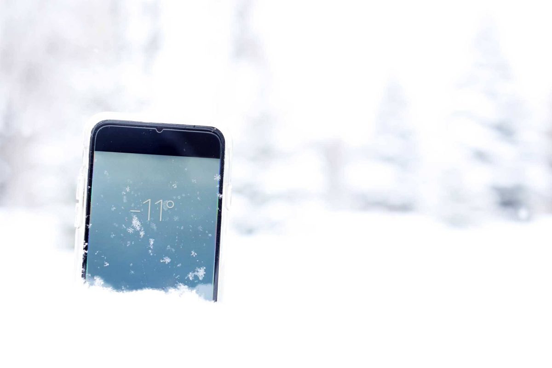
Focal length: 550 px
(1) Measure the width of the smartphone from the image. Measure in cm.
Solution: 8.3 cm.
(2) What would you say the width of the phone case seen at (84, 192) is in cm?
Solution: 8.4 cm.
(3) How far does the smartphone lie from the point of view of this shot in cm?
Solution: 30.0 cm.
